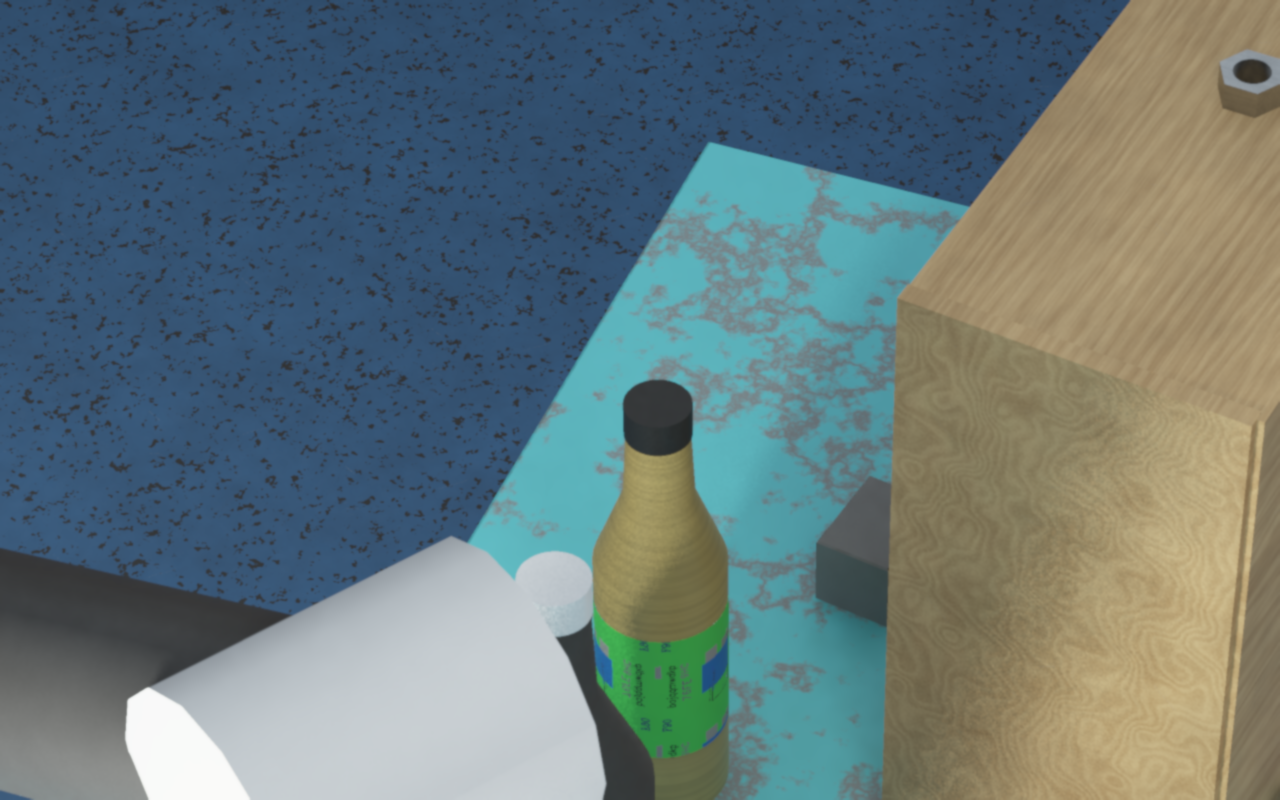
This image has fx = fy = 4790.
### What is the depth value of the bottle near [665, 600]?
roughly 2.08 meters

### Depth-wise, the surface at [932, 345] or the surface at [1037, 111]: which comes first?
the surface at [932, 345]

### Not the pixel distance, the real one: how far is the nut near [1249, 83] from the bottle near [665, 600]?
roughly 0.34 meters

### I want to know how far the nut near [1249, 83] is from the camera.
roughly 2.04 meters

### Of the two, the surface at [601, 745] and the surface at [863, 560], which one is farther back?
the surface at [863, 560]

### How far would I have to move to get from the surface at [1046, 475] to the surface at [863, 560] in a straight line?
roughly 0.29 meters

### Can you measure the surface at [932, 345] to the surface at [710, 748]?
roughly 0.29 meters

